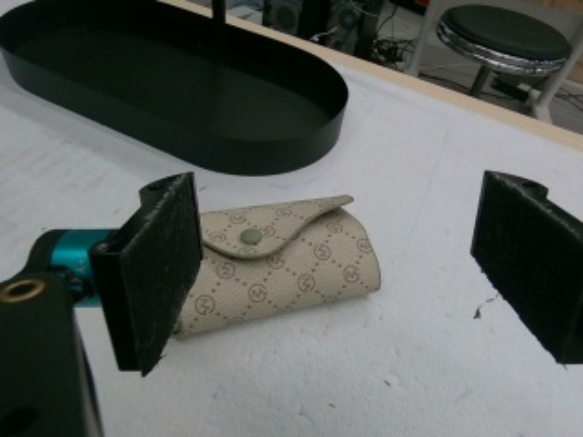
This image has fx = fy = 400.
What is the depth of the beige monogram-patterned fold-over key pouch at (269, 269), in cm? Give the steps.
Physical size ≈ 5.7 cm
Opposite edges: (255, 206), (279, 312)
Size in pixels = √((279 − 255)² + (312 − 206)²) = 109 px
Distance from the camera = focal length × physical size ÷ size in pixels = 400 × 5.7 ÷ 109 = 20.9 cm
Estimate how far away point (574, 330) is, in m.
0.08
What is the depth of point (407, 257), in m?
0.24
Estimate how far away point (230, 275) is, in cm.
18.2
